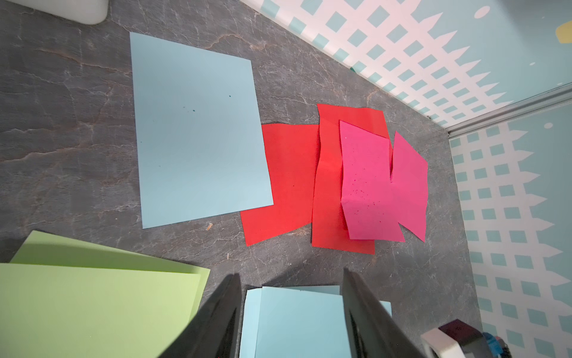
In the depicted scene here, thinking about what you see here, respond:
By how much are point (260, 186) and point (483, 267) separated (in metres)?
0.741

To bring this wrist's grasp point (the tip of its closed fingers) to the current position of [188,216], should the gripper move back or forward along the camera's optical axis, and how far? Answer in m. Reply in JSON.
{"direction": "forward", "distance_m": 0.127}

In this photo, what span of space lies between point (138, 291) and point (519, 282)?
84.5 cm

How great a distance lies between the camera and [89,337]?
16.3 centimetres

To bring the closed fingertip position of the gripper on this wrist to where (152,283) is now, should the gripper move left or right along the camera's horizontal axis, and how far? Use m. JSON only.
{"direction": "left", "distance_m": 0.127}

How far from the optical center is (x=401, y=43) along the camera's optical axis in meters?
0.426

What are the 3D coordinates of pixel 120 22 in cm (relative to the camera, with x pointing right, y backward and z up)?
(-19.2, -22.6, 16.1)

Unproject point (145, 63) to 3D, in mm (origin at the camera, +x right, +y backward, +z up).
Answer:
(-166, -231, 120)

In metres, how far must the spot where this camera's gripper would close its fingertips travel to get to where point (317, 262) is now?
0.218

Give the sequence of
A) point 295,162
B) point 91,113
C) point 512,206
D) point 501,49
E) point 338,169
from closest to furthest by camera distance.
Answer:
point 91,113 → point 295,162 → point 338,169 → point 501,49 → point 512,206

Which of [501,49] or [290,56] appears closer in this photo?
[290,56]

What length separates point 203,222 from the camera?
229 mm

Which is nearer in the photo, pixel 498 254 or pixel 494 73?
pixel 494 73

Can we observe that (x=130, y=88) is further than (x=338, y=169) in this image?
No

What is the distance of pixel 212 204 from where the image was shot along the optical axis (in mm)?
237

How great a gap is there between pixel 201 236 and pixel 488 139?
0.865 meters

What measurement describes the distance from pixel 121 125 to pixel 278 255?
227mm

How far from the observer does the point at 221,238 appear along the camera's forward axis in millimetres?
235

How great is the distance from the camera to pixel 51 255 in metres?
0.166

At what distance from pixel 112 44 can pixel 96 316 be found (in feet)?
0.824

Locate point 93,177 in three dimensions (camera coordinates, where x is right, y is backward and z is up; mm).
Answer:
(-185, -188, -3)

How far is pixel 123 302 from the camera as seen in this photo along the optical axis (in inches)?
6.81

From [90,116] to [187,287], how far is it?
0.604ft

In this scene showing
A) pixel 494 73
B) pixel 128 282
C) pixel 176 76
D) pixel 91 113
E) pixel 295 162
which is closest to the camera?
pixel 128 282

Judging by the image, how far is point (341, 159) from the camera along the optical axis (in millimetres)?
363

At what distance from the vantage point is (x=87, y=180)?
0.186m

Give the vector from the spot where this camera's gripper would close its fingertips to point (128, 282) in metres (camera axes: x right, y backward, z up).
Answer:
(-0.141, -0.080, -0.039)
